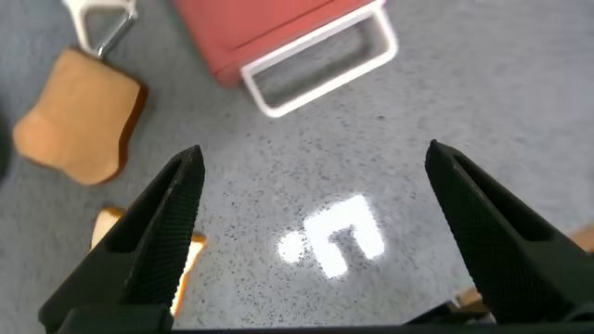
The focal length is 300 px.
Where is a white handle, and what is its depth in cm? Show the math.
Location: (295, 102)
Edge pixels: (252, 95), (391, 26)
Apparent size = √((391 - 252)² + (95 - 26)²) = 155 px
True size ≈ 15.0 cm
Distance = focal length × true size / apparent size = 300 × 15.0 / 155 = 29.0 cm
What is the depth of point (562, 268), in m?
0.065
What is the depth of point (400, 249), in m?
0.353
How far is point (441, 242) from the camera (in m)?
0.358
